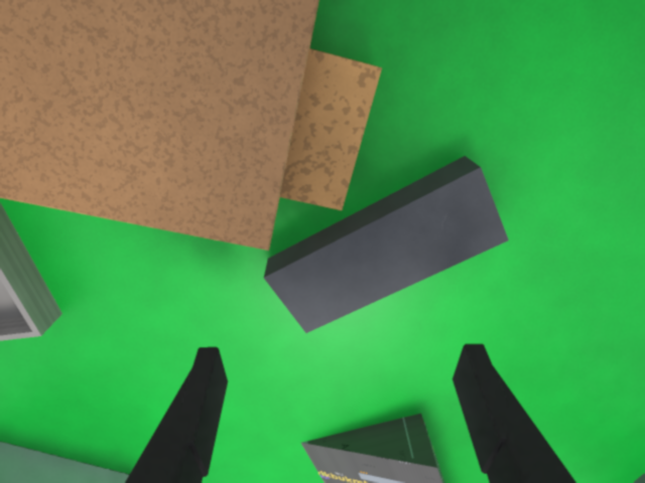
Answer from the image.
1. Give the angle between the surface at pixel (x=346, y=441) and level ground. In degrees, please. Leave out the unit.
90
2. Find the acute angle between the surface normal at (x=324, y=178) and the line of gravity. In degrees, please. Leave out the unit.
0
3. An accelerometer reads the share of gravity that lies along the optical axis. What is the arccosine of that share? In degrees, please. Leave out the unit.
27
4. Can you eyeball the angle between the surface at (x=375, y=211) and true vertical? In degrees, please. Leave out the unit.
0
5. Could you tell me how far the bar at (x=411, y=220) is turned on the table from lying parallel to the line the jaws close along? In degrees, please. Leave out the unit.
29
